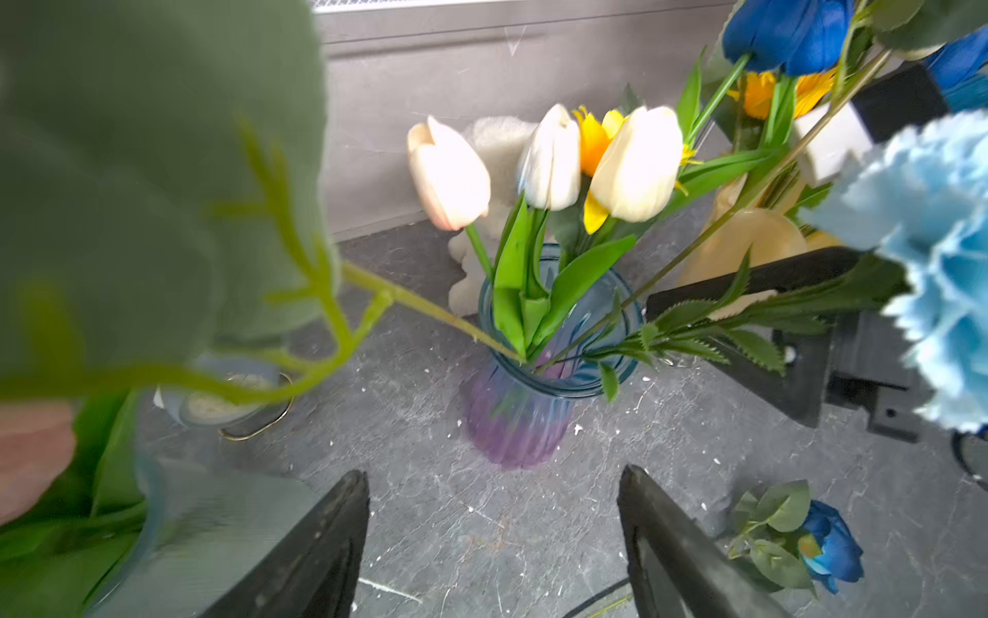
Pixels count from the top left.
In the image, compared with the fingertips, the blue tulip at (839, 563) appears lower.
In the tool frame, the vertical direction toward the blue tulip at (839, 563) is down.
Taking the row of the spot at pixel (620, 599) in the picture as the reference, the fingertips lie above it.
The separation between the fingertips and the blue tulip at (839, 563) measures 39.3 centimeters.
